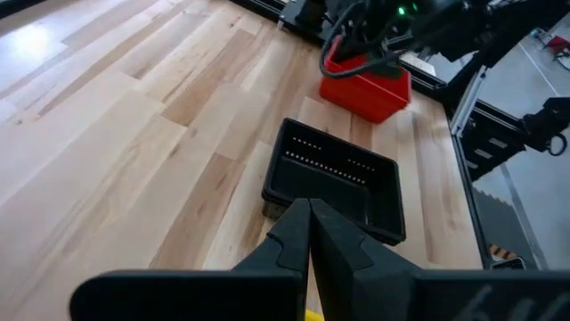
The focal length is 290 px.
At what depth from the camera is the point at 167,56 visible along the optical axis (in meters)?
0.437

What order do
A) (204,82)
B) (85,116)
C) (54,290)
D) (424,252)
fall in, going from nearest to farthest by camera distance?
(54,290) < (85,116) < (424,252) < (204,82)

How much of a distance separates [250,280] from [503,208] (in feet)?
7.694

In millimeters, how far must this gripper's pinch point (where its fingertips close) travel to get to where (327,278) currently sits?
33

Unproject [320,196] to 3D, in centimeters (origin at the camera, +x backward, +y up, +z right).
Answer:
(-37.3, -4.3, 4.3)

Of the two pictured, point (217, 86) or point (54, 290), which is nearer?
point (54, 290)

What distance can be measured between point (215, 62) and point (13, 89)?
0.833 ft

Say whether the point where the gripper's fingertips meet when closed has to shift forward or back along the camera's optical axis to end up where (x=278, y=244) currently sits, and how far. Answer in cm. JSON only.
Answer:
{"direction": "back", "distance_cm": 4.1}

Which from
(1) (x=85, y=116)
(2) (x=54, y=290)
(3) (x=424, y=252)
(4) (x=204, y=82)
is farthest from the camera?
(4) (x=204, y=82)

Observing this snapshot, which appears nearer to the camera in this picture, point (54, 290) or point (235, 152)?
point (54, 290)

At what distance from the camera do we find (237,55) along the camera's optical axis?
0.500 m

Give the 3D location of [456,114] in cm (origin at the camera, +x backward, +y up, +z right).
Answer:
(-60.2, 10.1, 35.7)

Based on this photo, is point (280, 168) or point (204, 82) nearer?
point (280, 168)

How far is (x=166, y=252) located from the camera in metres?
0.271

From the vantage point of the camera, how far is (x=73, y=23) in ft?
1.336

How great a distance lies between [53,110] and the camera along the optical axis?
318mm

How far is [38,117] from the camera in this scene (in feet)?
1.006

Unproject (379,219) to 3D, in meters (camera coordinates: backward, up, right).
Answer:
(-0.361, -0.071, 0.117)

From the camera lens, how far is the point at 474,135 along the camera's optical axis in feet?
2.275

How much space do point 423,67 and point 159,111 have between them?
0.625m

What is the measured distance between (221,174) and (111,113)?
0.490 feet

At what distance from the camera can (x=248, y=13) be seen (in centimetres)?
60.3

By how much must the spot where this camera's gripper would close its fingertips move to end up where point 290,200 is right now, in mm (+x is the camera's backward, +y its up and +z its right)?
(-192, -20, -6)

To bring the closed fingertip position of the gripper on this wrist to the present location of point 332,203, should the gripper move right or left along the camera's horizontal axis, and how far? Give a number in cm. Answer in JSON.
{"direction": "right", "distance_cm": 4.9}

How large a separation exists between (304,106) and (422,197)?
9.26 inches

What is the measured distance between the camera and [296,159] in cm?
39.3

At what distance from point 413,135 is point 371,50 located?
224 millimetres
